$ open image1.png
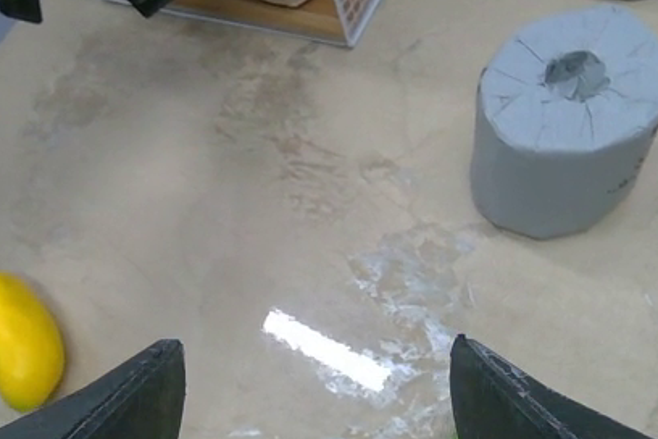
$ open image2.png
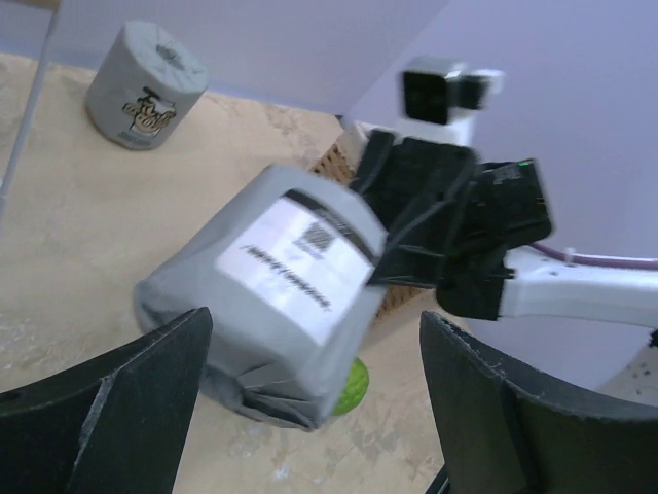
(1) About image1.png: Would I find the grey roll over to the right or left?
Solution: right
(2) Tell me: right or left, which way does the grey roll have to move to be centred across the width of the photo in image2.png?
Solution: right
